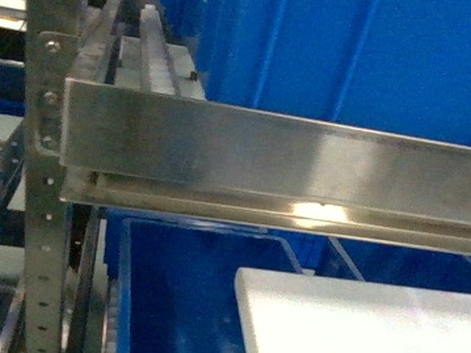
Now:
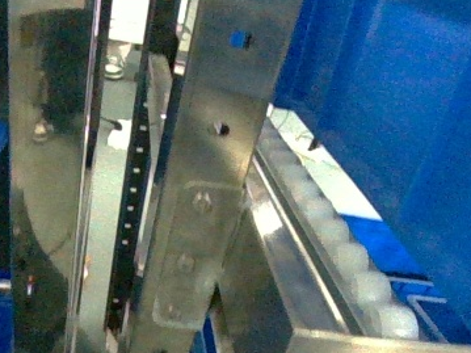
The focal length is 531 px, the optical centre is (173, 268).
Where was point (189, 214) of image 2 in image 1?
[45, 57]
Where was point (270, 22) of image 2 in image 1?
out of view
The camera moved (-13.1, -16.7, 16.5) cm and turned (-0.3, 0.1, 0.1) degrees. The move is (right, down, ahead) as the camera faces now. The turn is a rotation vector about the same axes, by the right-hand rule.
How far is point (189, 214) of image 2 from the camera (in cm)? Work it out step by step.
Match in image 1: (45, 57)
Lens distortion: small
Without the rotation = (45, 57) rotated by (0.3, -0.1, -0.1) degrees = (43, 54)
Shift in y = 54 − 214 = -160 px
Pixels from centre = 54 − 268 = -214 px
Depth = (focal length × move down − pixels from centre × move ahead) / shift = (531 × (-16.7) − (-214) × 16.5) / (-160) = (-8867.7 − (-3531)) / (-160) = -5336.7 / (-160) = 33.4 cm
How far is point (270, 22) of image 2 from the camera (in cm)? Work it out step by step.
Match in image 1: out of view, so can't triangulate
Estimated depth ≈ 25.5 cm
